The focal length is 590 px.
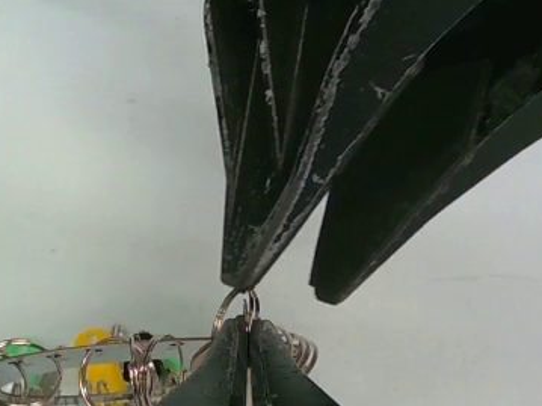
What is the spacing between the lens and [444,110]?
0.141 meters

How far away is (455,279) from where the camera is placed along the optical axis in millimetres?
489

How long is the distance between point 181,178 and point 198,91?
0.236 feet

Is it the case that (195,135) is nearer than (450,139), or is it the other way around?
(450,139)

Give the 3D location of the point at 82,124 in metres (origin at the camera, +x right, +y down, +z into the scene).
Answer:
(-0.119, -0.049, 0.374)

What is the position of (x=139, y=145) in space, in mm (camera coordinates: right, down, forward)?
(-86, -37, 389)

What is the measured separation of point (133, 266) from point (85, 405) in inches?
3.45

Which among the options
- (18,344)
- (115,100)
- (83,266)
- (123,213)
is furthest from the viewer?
(115,100)

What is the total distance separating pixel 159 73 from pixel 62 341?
19.8 centimetres

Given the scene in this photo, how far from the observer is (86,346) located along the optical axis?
0.311 metres

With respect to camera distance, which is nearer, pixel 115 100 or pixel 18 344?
pixel 18 344

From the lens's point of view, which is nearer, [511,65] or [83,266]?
[511,65]

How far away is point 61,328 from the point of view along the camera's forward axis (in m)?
0.320

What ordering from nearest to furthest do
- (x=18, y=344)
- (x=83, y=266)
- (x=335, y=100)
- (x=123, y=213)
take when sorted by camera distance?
(x=335, y=100), (x=18, y=344), (x=83, y=266), (x=123, y=213)

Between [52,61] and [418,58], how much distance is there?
1.051 feet

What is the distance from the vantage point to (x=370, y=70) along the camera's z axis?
11.9 cm

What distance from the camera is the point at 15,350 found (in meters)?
0.303

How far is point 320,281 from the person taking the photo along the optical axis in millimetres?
167

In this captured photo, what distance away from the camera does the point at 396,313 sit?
0.445 meters

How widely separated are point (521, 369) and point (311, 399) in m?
0.460

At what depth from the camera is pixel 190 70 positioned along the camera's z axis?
433 mm

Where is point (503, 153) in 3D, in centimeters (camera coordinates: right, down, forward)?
(5.6, -1.2, 14.5)

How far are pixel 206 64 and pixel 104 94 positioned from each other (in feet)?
0.279
